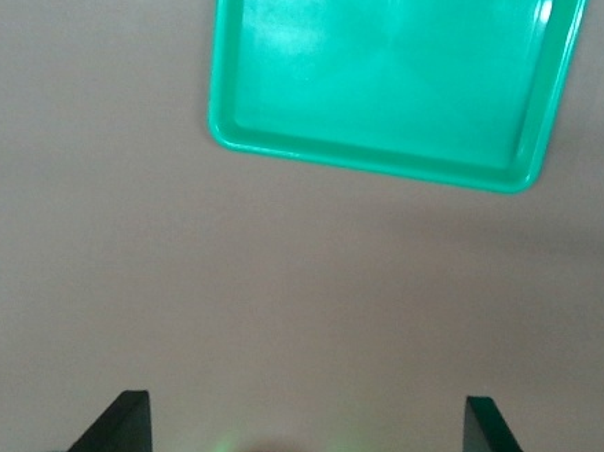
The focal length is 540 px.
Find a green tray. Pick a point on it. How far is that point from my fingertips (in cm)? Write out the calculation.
Where the fingertips would meet: at (307, 427), depth ≈ 16.4 cm
Green tray: at (399, 41), depth ≈ 52.1 cm
Forward = object depth − fingertip depth = 52.1 − 16.4 = 35.7 cm
Right of the fingertips ≈ 6.7 cm
Down from the fingertips ≈ -24.2 cm
Distance = √(forward² + right² + down²) = √(35.7² + 6.7² + (-24.2)²) = 43.6 cm
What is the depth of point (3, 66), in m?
0.543
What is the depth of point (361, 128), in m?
0.552
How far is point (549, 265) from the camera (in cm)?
59.7
